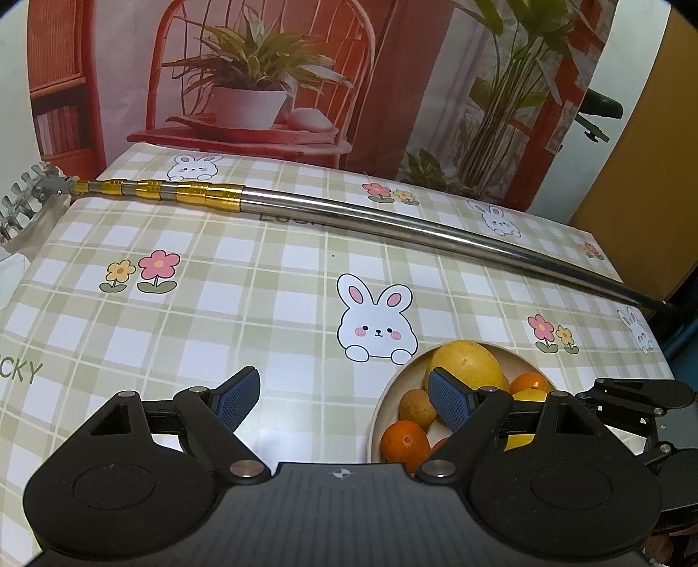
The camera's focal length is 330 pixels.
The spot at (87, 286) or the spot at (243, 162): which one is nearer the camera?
The closer one is the spot at (87, 286).
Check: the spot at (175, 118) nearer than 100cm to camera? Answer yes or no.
yes
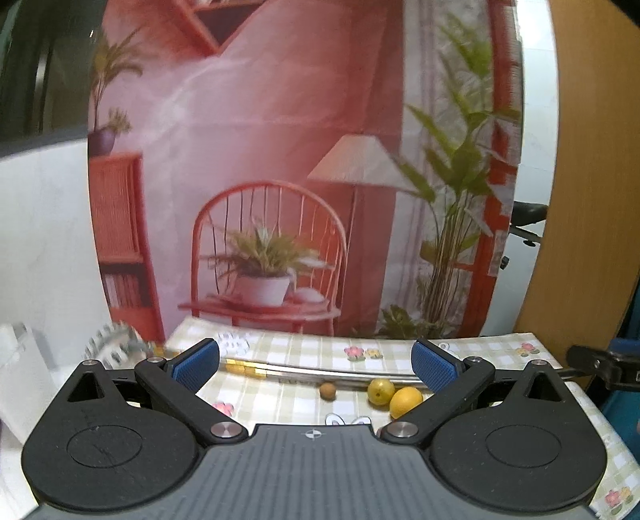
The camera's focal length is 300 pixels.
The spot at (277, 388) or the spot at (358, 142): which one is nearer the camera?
The closer one is the spot at (277, 388).
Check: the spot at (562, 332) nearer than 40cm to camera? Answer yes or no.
no
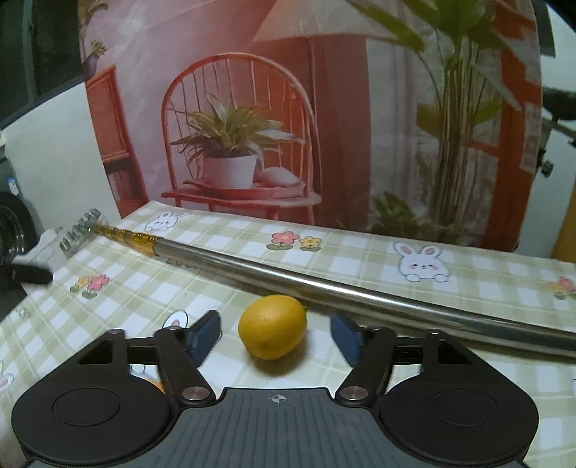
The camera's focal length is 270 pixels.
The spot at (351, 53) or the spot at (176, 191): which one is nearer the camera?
The closer one is the spot at (351, 53).
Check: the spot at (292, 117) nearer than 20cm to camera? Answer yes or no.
no
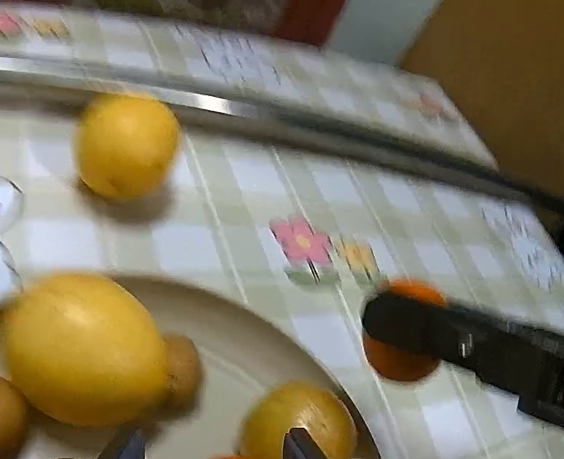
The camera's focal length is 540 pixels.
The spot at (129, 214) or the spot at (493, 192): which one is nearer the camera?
The closer one is the spot at (129, 214).
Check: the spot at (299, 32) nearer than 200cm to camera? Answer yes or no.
yes
